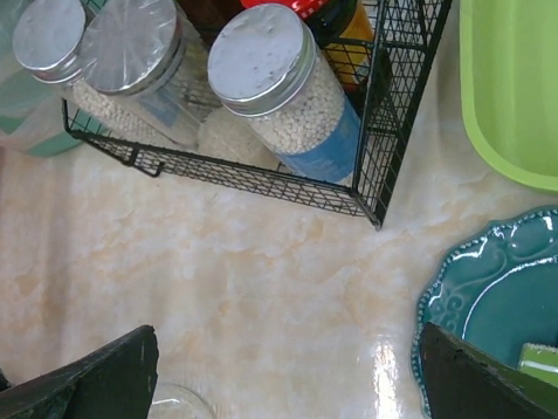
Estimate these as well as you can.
<question>Suppose a toy car drives from the teal plate at column 550, row 273 straight to the photo's right side. Does it have to cross the middle of the photo?</question>
<answer>no</answer>
<question>If we cropped this photo down to only its left half, would the part of the rack at column 384, row 139 still be in it?</question>
<answer>no</answer>
